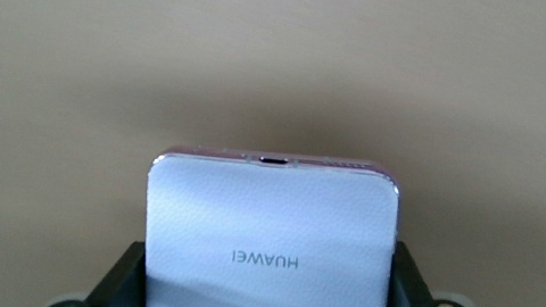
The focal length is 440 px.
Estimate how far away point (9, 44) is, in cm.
21.7
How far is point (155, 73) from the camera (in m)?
0.219
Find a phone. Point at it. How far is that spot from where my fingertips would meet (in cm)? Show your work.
Where the fingertips would meet: at (268, 256), depth: about 16.4 cm
Phone: at (271, 245), depth: about 12.9 cm
Ahead = object depth - fingertip depth = 12.9 - 16.4 = -3.5 cm
Right of the fingertips: about 0.3 cm
Down from the fingertips: about -1.7 cm
Distance = sqrt(ahead^2 + right^2 + down^2) = sqrt((-3.5)^2 + 0.3^2 + (-1.7)^2) = 3.9 cm
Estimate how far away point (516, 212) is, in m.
0.227
